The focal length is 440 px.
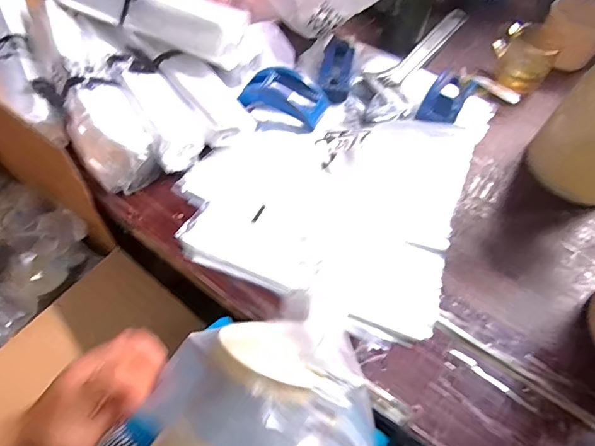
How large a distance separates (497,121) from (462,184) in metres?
0.161

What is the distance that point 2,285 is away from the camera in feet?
2.156

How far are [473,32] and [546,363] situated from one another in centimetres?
63.3

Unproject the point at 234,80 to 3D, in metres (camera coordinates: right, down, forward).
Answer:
(-0.101, -0.226, 0.703)

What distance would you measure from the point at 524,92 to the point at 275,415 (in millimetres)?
681

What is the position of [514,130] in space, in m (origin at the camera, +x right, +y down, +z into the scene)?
(0.340, -0.145, 0.694)

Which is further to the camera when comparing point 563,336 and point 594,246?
point 594,246

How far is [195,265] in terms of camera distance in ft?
1.752

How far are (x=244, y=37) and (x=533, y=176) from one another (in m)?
0.468

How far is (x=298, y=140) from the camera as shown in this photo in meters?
0.629

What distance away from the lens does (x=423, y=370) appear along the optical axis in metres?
0.484

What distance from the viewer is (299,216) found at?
549 millimetres

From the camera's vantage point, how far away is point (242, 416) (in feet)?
0.964

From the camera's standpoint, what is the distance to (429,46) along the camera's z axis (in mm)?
778

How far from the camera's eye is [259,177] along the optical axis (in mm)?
594

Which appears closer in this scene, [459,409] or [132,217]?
[459,409]

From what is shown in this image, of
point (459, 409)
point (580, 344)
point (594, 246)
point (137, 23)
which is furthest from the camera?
point (137, 23)

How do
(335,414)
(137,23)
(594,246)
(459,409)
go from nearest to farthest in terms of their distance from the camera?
(335,414) → (459,409) → (594,246) → (137,23)

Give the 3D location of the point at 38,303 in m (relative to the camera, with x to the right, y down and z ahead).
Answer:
(-0.387, 0.120, 0.660)

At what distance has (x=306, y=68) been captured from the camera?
2.413ft

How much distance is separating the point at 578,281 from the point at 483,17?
585 mm

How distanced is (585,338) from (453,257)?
0.566 ft
